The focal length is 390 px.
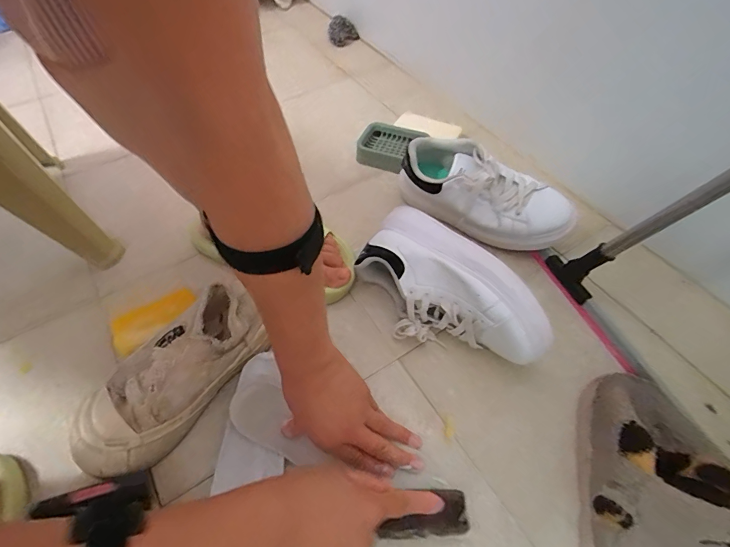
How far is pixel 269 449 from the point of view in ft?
1.380

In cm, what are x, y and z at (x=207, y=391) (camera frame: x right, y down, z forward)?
(-17.1, 12.9, 42.9)

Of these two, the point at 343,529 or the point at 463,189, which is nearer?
the point at 343,529

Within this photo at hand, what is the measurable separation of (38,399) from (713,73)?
0.803 m

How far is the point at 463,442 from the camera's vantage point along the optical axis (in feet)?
1.442

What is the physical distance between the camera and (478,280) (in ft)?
1.484

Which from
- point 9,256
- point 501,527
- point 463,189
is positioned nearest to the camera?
point 501,527

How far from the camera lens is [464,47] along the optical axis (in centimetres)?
74.0

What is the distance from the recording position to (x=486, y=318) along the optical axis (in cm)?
44.6

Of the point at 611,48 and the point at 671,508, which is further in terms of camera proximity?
the point at 611,48

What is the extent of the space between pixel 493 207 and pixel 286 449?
404mm

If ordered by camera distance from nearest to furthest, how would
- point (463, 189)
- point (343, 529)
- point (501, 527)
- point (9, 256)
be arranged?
point (343, 529) → point (501, 527) → point (463, 189) → point (9, 256)

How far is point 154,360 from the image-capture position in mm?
422

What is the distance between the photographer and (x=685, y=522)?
32.2cm

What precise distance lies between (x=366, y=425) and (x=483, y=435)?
0.142 metres

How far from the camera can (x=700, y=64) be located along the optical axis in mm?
375

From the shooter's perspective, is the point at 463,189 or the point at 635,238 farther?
the point at 463,189

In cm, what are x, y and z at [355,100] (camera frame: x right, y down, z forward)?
(-1.9, -35.3, 80.6)

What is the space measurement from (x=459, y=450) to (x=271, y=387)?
0.220 metres

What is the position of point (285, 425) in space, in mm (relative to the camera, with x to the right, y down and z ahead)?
(-88, 168, 435)

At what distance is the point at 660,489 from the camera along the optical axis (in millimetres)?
340

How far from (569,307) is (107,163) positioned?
778 millimetres

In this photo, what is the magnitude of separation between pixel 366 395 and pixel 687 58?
1.526 ft
